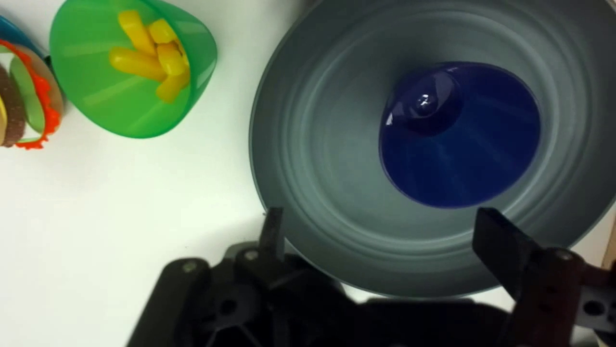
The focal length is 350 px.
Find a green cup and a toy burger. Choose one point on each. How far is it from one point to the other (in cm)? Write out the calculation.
Green cup: pixel (112, 95), depth: about 22.0 cm
Toy burger: pixel (31, 97), depth: about 24.3 cm
Offset across the image: about 6.9 cm
Depth offset = 24.3 - 22.0 = 2.3 cm
Straight-line distance = sqrt(offset across the image^2 + depth offset^2) = sqrt(6.9^2 + 2.3^2) = 7.3 cm
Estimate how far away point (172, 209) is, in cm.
32.3
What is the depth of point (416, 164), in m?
0.216
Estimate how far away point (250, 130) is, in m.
0.241
